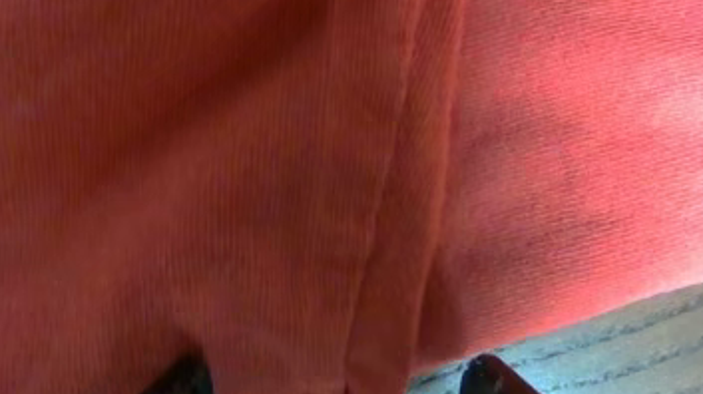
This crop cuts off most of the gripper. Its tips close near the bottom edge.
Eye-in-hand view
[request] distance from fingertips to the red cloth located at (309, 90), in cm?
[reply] Measured from the fingertips, the red cloth located at (309, 90) is 4.4 centimetres away.
